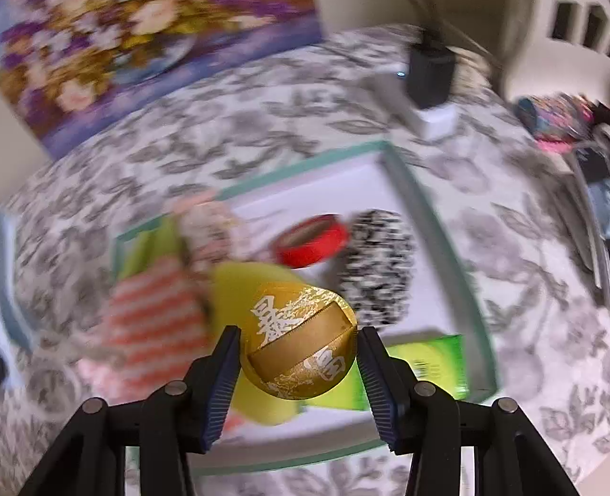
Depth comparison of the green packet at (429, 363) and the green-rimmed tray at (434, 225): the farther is the green-rimmed tray.
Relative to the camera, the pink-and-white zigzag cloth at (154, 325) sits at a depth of 193 mm.
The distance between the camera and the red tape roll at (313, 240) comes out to 205 mm.
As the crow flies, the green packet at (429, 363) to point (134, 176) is 395 mm.
